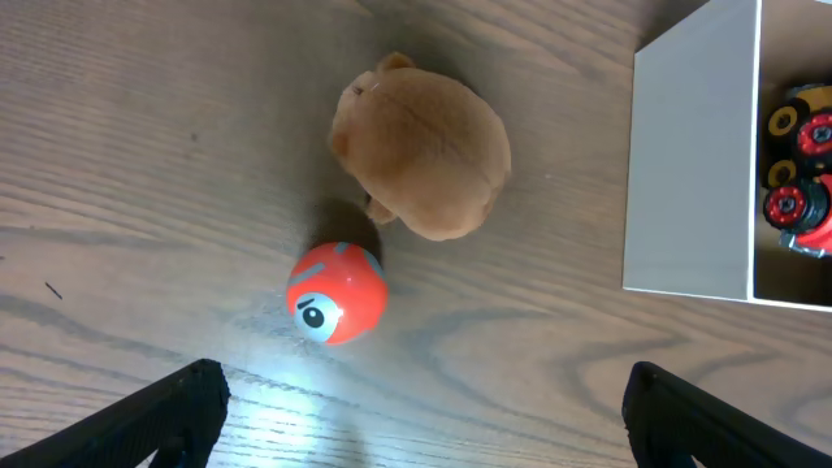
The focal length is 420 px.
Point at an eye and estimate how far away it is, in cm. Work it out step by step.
Pixel: (319, 312)
Opposite edges: (299, 298), (333, 332)
Span in the image = √((333 - 299)² + (332 - 298)²) = 48 px
True span ≈ 2.6 cm
Distance = focal length · true span / span in the image = 420 · 2.6 / 48 = 22.8 cm
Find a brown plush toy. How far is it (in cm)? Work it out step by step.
Pixel: (420, 141)
Opposite edges: (337, 112), (498, 192)
Span in the image = √((498 - 337)² + (192 - 112)²) = 180 px
True span ≈ 10.1 cm
Distance = focal length · true span / span in the image = 420 · 10.1 / 180 = 23.6 cm
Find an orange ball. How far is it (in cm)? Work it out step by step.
Pixel: (336, 291)
Opposite edges: (314, 248), (358, 335)
Span in the image = √((358 - 314)² + (335 - 248)²) = 97 px
True span ≈ 5.5 cm
Distance = focal length · true span / span in the image = 420 · 5.5 / 97 = 23.8 cm
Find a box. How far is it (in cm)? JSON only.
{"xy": [746, 50], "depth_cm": 22.7}
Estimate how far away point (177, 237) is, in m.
0.265
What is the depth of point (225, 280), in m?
0.269
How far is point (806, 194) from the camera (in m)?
0.284
